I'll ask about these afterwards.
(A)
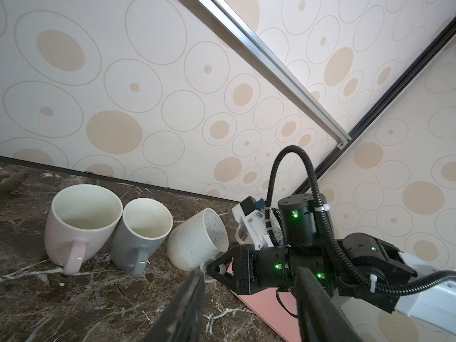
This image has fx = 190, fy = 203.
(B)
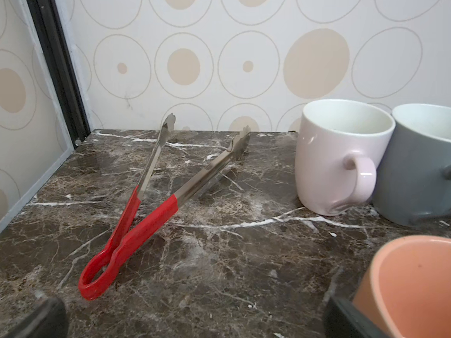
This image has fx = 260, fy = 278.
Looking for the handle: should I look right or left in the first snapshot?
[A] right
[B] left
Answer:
B
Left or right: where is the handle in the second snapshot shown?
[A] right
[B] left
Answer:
A
